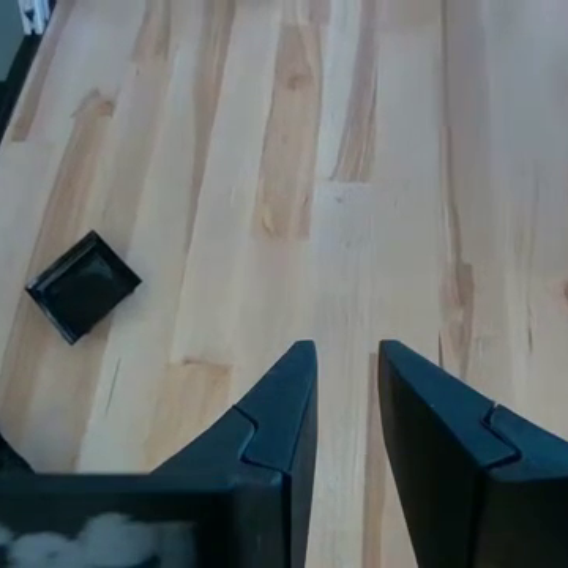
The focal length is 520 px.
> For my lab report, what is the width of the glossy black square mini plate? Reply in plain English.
2.4 inches
